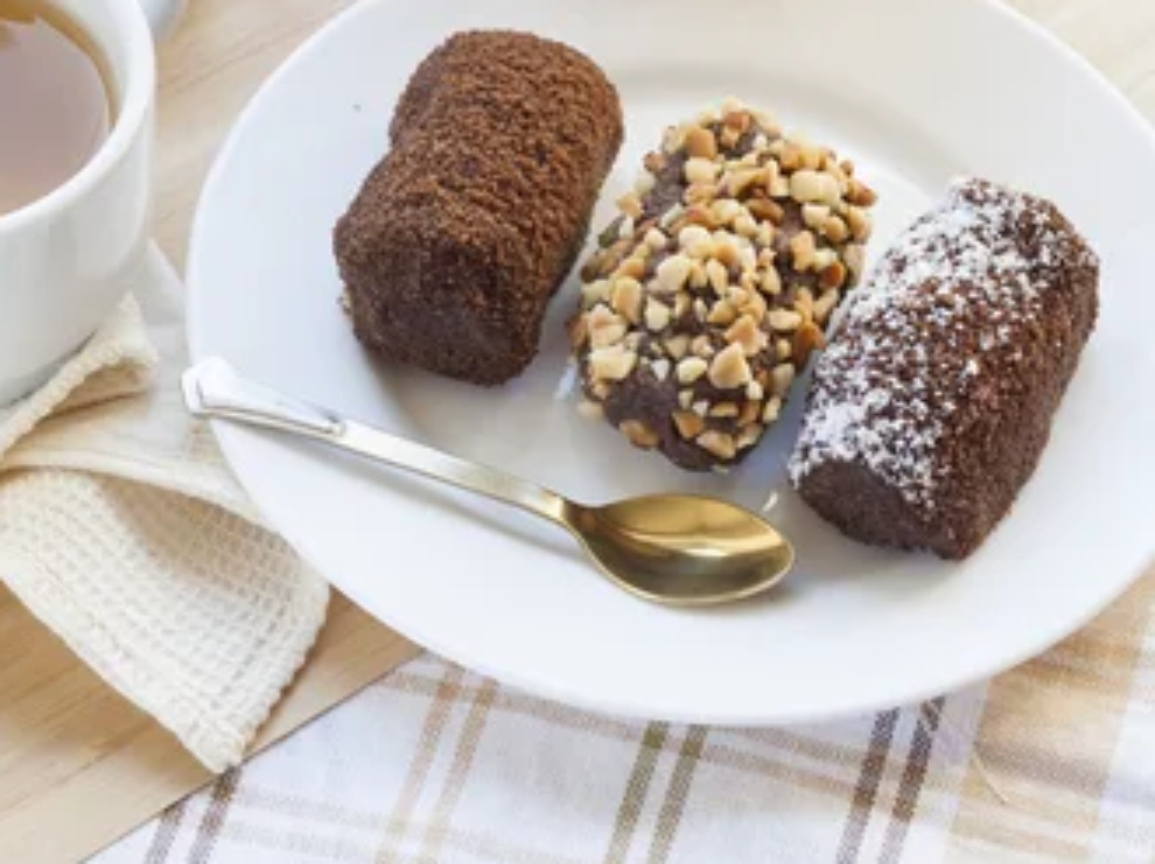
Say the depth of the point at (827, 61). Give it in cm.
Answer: approx. 90.3 centimetres
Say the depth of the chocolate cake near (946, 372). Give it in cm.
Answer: approx. 80.1 centimetres
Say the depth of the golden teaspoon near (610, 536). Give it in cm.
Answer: approx. 80.9 centimetres
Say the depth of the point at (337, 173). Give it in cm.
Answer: approx. 86.9 centimetres
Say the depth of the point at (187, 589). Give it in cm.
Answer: approx. 81.6 centimetres
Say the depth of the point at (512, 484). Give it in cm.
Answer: approx. 81.3 centimetres
